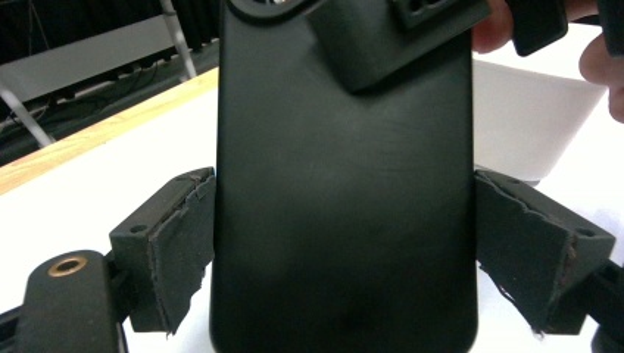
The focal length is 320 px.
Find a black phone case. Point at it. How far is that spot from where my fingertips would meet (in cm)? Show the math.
Where the fingertips would meet: at (339, 198), depth: about 11.4 cm
Black phone case: at (343, 268), depth: about 8.6 cm
Ahead = object depth - fingertip depth = 8.6 - 11.4 = -2.8 cm
Right of the fingertips: about -0.1 cm
Down from the fingertips: about 1.7 cm
Distance = sqrt(ahead^2 + right^2 + down^2) = sqrt((-2.8)^2 + (-0.1)^2 + 1.7^2) = 3.3 cm
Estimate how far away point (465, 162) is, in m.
0.09
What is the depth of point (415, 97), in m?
0.09
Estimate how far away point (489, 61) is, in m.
0.21
